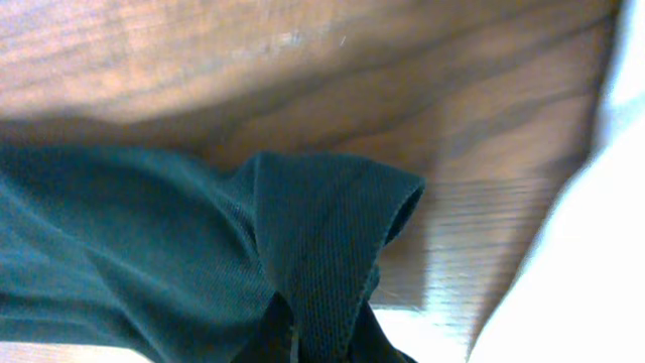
**distance from the point at (432,179) to the point at (500,333), in inches? Round it.**
3 inches.

**Who is nearer to the camera, the point at (31,193) or the point at (432,179)?**
The point at (432,179).

**Figure out whether the point at (306,295) or the point at (461,326) is nearer the camera.**
The point at (306,295).

**What's the range from the camera to the point at (234,238), in inches? Round it.**
6 inches.

**Please tell me the depth of the point at (500,333) as seen from the camera. Answer in inches. Round it.**
6 inches.

**Estimate how far from the lens the point at (419,317) is. Answer in inches. Round it.**
6 inches.

